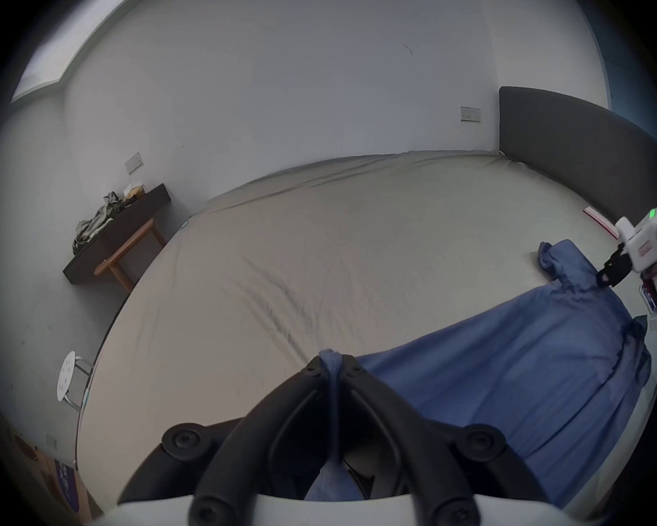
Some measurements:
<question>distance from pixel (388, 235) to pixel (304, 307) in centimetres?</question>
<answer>Just about 24.4 centimetres.</answer>
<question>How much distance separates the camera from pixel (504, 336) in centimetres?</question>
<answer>It's 18.8 centimetres away.</answer>
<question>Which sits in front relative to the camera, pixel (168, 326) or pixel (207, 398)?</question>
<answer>It's pixel (207, 398).</answer>
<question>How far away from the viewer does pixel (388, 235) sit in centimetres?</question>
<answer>Estimated at 43.7 centimetres.</answer>
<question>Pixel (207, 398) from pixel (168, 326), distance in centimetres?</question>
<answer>Around 22.7 centimetres.</answer>
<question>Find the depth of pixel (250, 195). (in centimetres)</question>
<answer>I'd say 89.5 centimetres.</answer>
